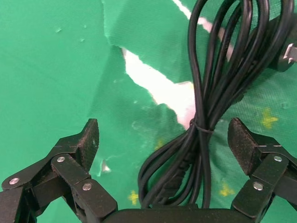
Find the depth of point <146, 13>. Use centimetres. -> 18.7
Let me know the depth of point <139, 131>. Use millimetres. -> 206
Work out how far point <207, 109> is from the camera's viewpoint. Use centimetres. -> 15.5
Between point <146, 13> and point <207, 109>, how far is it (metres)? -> 0.105
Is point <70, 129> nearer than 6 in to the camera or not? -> No
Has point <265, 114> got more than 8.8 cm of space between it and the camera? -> Yes
